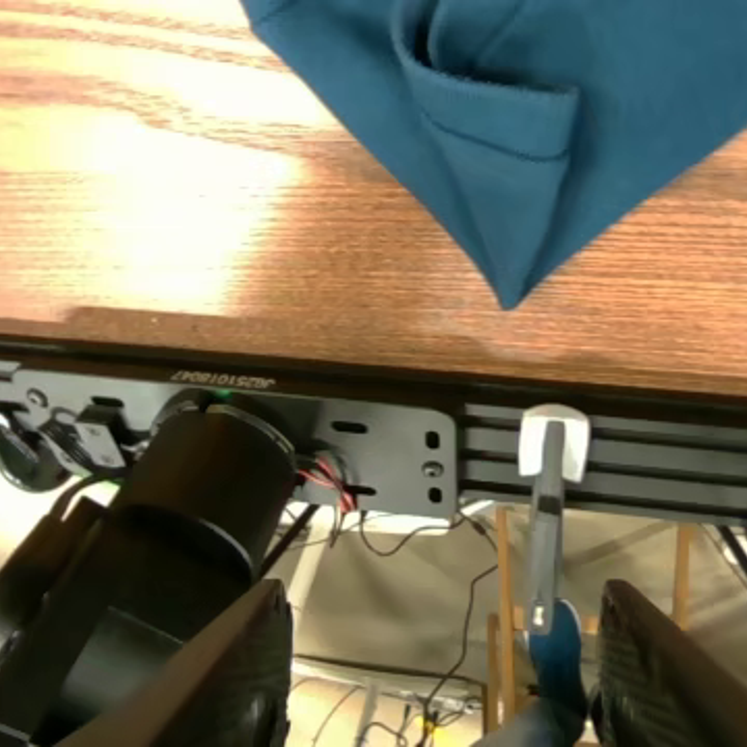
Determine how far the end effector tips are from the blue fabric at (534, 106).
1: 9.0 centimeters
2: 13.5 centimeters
2
